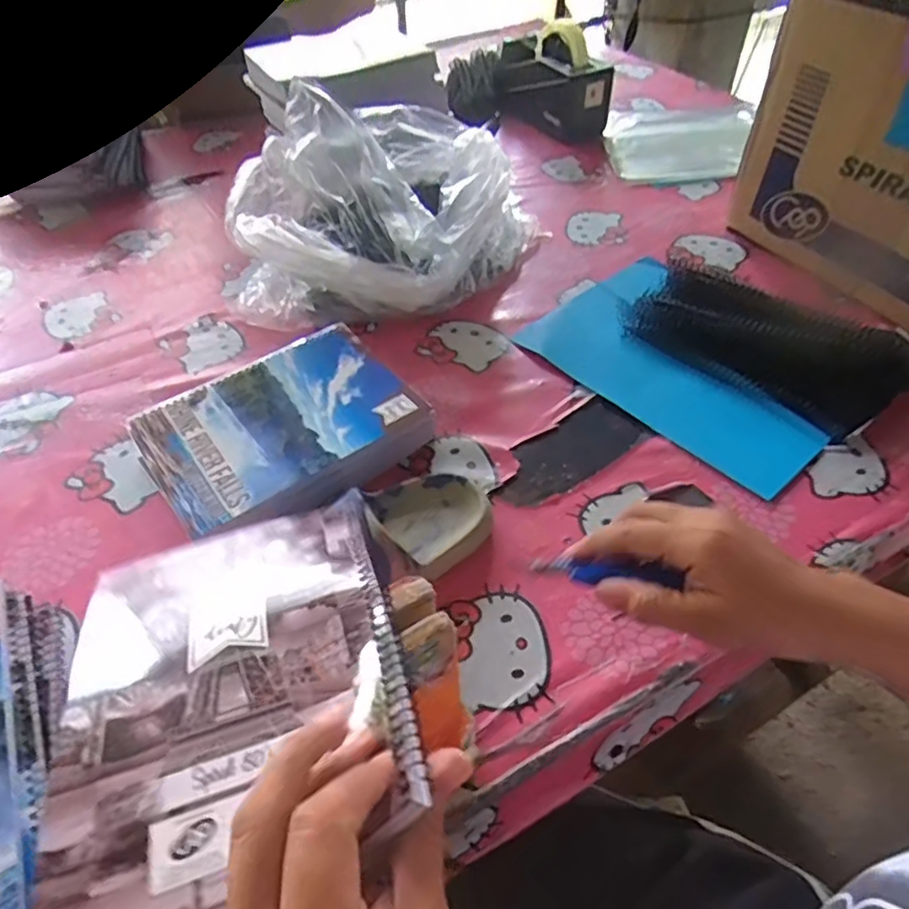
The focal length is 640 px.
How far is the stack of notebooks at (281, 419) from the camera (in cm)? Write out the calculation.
Endpoints: (161, 495), (404, 384)
Real size: about 21.6 cm
Size in the image = sqrt((404 - 161)^2 + (495 - 384)^2) = 267 px
Depth = focal length * real size / size in the image = 640 * 21.6 / 267 = 51.8 cm
